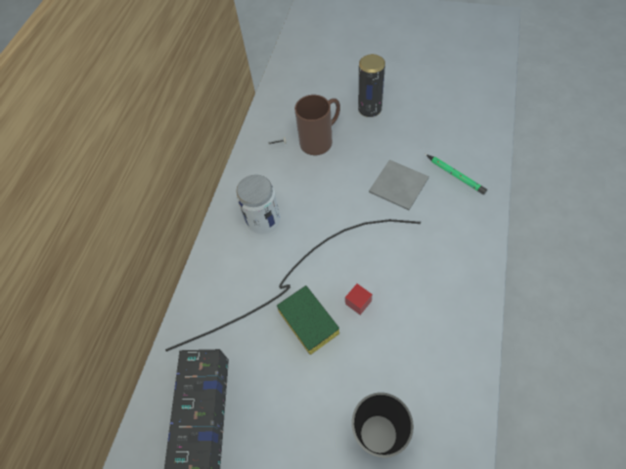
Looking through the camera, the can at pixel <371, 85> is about 38.5 inches away.
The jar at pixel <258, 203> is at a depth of 33.2 inches.
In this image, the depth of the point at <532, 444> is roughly 50.4 inches.
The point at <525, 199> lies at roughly 65.1 inches from the camera.
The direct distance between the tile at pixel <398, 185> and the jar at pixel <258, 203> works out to 11.6 inches.
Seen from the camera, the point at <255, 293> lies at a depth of 34.4 inches.
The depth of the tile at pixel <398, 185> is 37.8 inches.
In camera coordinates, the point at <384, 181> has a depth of 38.1 inches.
